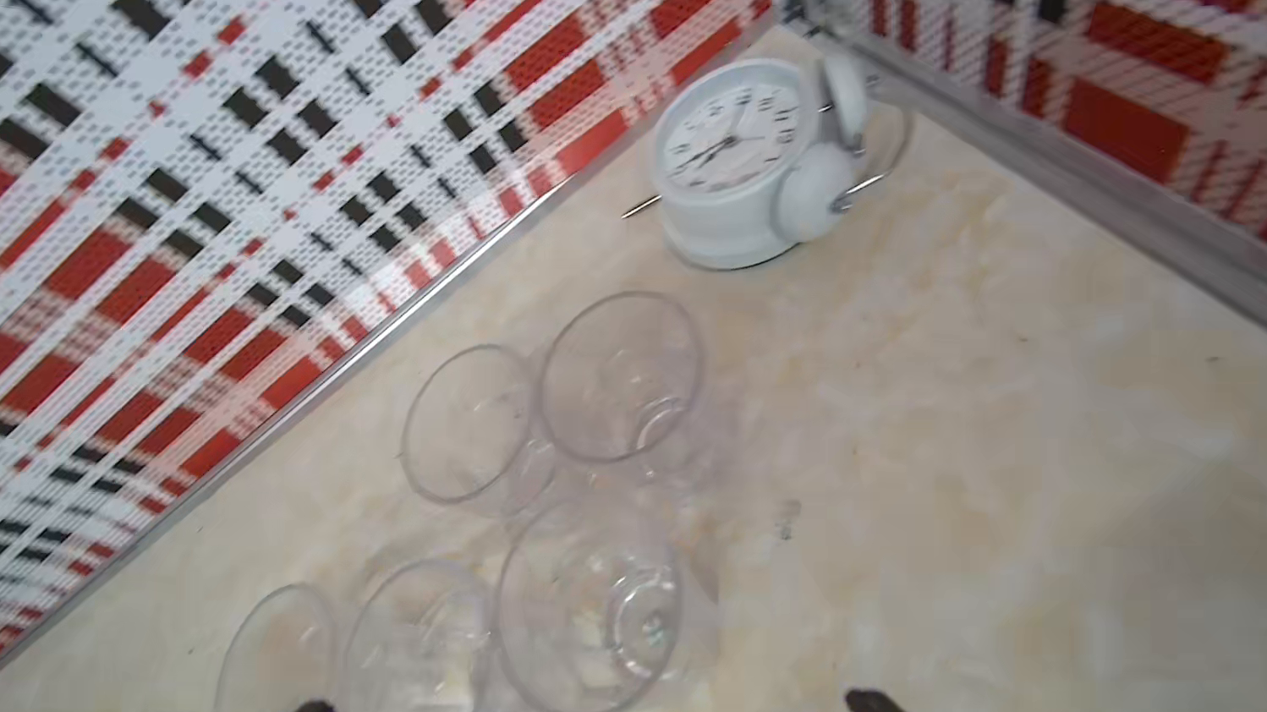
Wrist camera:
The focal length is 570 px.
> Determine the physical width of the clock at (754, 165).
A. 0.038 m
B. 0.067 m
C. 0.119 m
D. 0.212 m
C. 0.119 m
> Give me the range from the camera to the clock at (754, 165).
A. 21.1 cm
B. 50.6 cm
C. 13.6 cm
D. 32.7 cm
D. 32.7 cm
